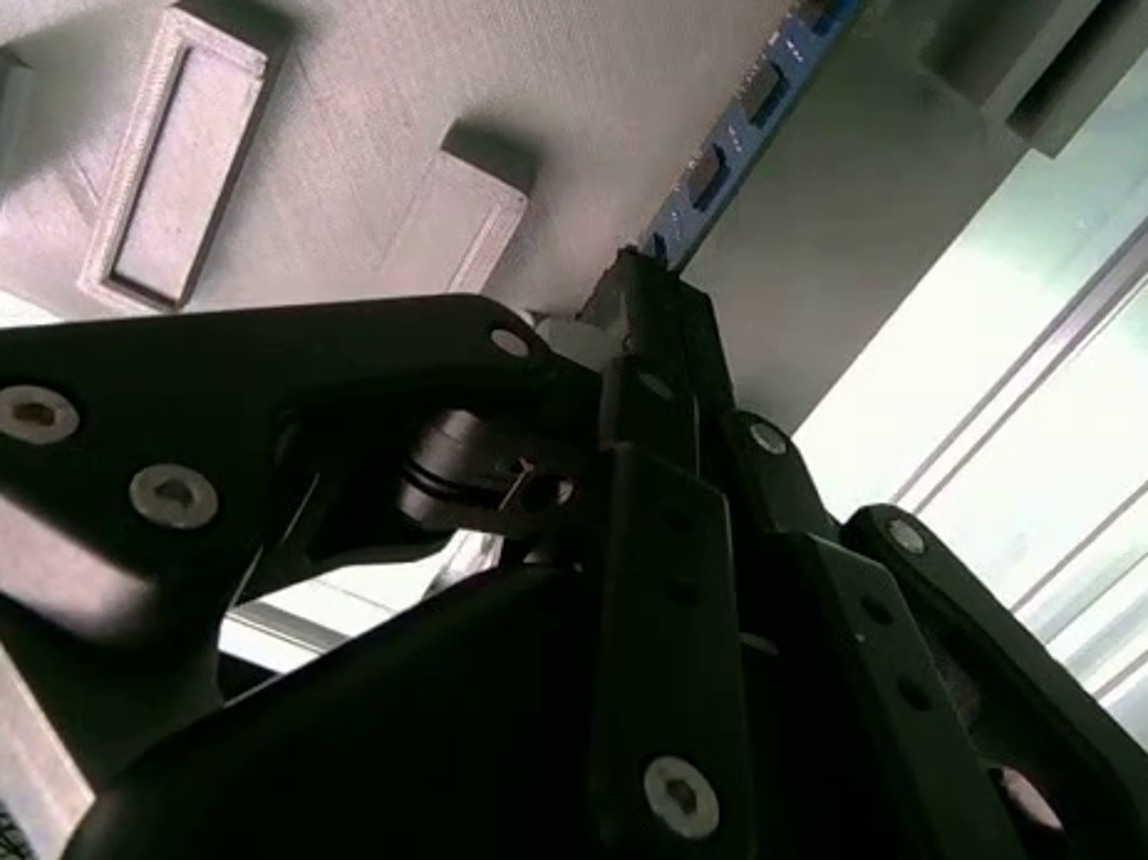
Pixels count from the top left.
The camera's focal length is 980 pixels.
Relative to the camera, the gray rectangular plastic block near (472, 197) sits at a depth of 0.167 metres.
